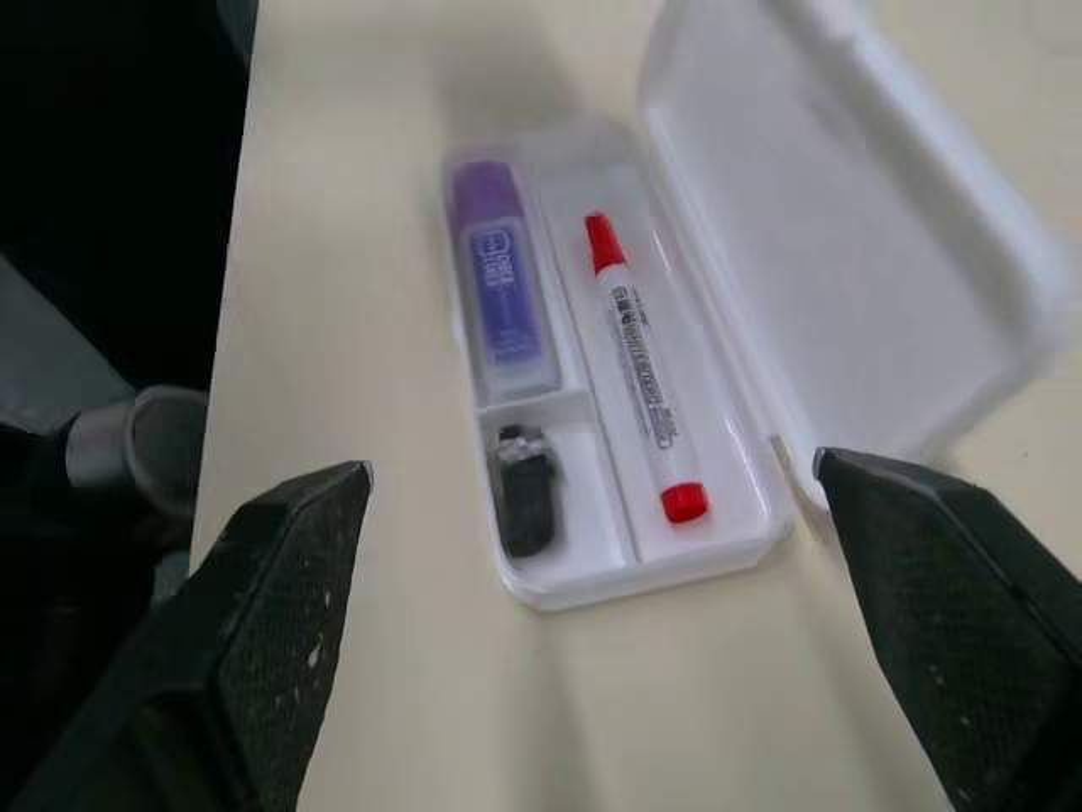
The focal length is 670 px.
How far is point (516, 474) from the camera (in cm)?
21.3
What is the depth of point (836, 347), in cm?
18.4
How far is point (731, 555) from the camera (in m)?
0.20
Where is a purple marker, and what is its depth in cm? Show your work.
Location: (513, 342)
Opposite edges: (464, 287), (532, 272)
Size in the image = √((532 − 464)² + (287 − 272)²) = 70 px
Actual size ≈ 2.6 cm
Distance = focal length × actual size / size in the image = 670 × 2.6 / 70 = 24.9 cm
